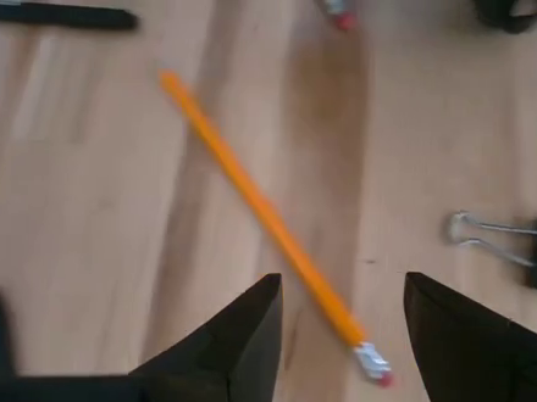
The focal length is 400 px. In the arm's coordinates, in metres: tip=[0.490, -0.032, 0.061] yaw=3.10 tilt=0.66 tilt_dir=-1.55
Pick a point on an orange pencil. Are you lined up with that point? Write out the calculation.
Orange pencil: pixel (375, 366)
Where the gripper would land if lowered straight down: (341, 305)
Error right in the image ≈ 0.013 m
Error up in the image ≈ -0.023 m
Image right, in the arm's axes = (cos(yaw), sin(yaw)) = (cos(3.10), sin(3.10)) = (-0.999, 0.042)
Image up, in the arm's axes = (-sin(yaw), cos(yaw)) = (-0.042, -0.999)
Move = error right · image right + error up · image up = 0.013 · (-0.999, 0.042) + (-0.023) · (-0.042, -0.999) = (-0.012, 0.024) m
New position = tip + move = (0.490, -0.032) + (-0.012, 0.024) = (0.478, -0.008) m
Distance to move = √((-0.012)² + 0.024²) = 0.027 m
Lined up (within 0.02 m)? 0.027 ≥ 0.02, so no
